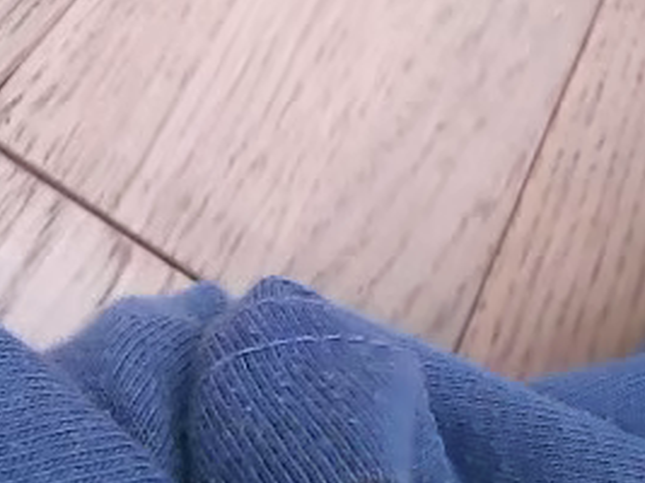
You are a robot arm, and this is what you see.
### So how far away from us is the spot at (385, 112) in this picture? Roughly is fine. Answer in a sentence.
Seen from the camera, the spot at (385, 112) lies at a depth of 16 cm.

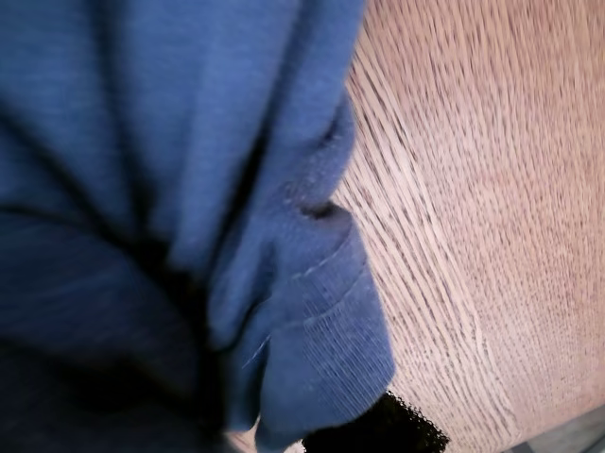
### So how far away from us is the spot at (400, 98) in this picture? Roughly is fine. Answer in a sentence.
Seen from the camera, the spot at (400, 98) lies at a depth of 11 cm.

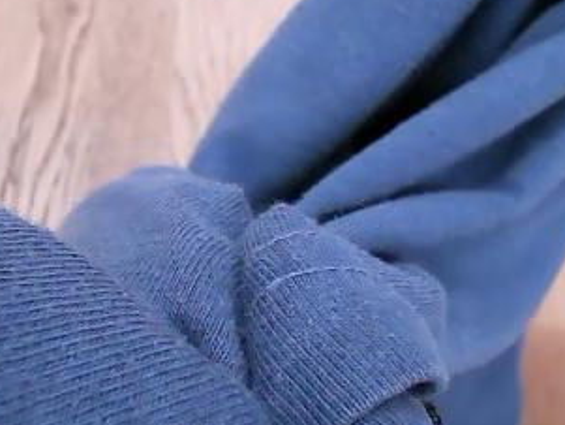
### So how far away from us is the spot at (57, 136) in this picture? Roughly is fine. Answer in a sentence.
Seen from the camera, the spot at (57, 136) lies at a depth of 31 cm.

